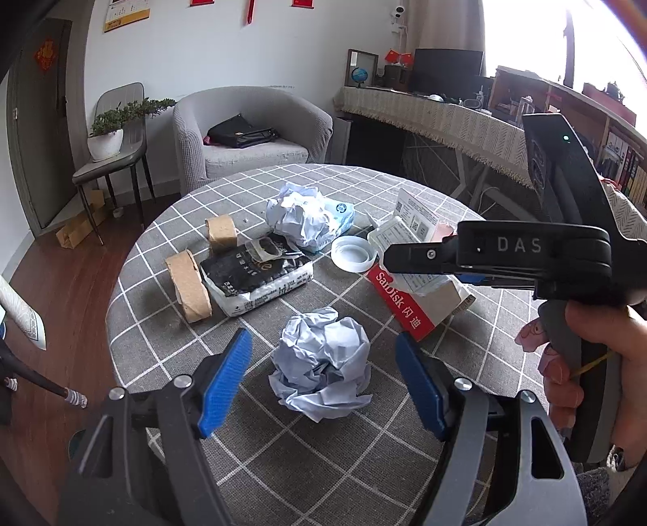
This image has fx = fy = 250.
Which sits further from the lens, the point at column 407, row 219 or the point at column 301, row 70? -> the point at column 301, row 70
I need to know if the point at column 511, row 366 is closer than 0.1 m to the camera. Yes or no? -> no
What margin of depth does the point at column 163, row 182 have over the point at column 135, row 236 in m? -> 0.28 m
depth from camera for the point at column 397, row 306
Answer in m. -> 0.18 m
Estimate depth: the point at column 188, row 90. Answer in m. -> 1.03 m
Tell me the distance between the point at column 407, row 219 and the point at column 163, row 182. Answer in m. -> 1.64 m
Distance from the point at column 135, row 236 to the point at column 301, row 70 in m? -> 1.40 m
